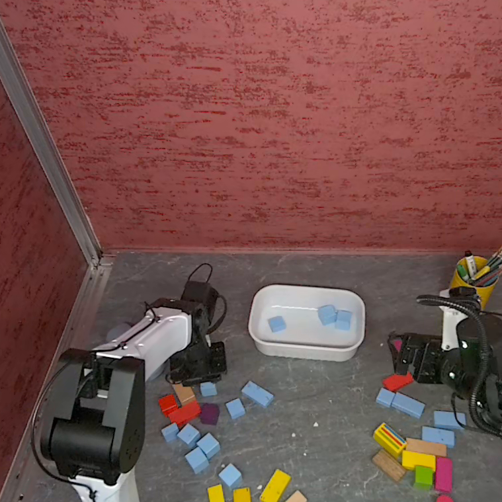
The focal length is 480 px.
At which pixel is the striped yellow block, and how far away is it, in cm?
(386, 437), 89.9 cm
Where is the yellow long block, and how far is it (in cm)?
(274, 490), 85.0 cm
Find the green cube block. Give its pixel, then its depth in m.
(423, 479), 0.846 m
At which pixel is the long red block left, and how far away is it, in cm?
(167, 405), 93.4 cm
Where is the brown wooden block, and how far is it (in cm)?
(382, 458), 88.6 cm
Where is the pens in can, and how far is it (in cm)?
(485, 274), 101.7 cm
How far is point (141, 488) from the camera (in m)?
0.867
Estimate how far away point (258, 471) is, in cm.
88.4
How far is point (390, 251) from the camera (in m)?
1.261
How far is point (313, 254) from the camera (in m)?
1.244
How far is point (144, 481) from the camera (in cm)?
87.4
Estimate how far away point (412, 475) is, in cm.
86.5
